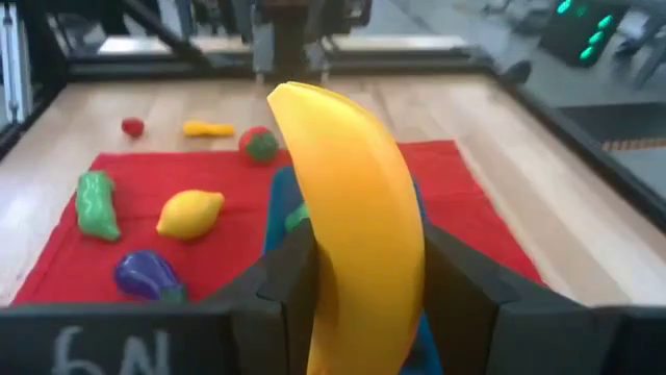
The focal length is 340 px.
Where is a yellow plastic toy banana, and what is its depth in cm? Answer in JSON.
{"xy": [352, 173], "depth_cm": 8.5}
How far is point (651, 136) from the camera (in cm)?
212.2
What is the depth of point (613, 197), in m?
0.395
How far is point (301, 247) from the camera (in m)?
0.084
